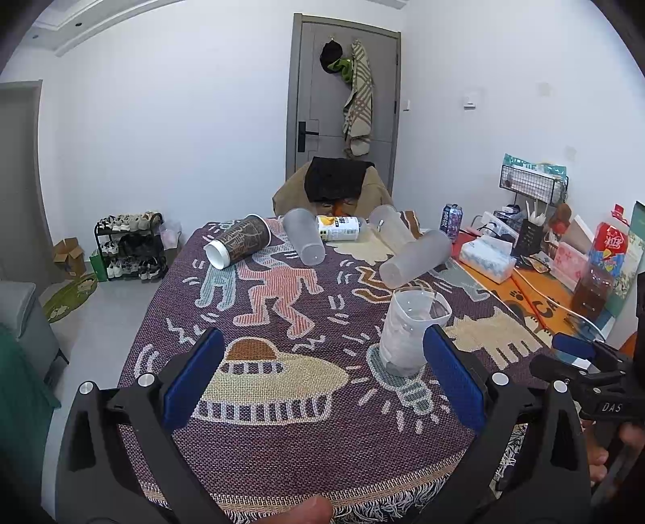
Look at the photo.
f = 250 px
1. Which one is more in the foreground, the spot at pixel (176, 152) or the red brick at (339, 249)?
I can't see the red brick here.
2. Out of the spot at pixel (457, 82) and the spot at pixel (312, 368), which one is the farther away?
The spot at pixel (457, 82) is more distant.
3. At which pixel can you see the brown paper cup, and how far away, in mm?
(238, 246), 497 mm
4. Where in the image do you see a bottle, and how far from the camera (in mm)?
(339, 229), 623 mm
